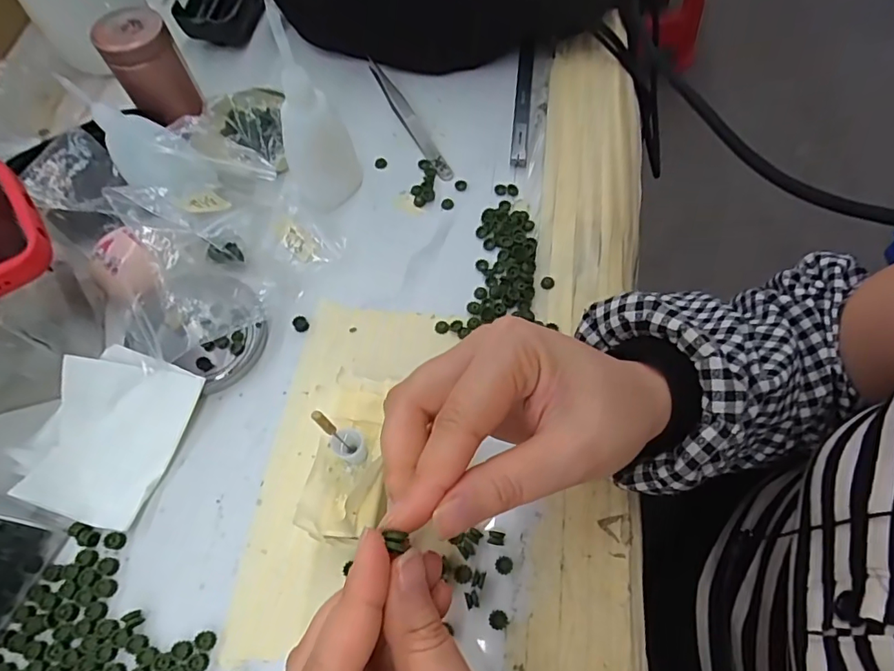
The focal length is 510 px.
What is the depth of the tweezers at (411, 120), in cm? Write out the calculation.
Edges: (370, 61), (450, 180)
Actual size parallel to the image plane ≈ 10.3 cm
Size in pixels = √((450 - 370)² + (180 - 61)²) = 143 px
Distance from the camera = focal length × actual size / size in pixels = 510 × 10.3 / 143 = 36.7 cm
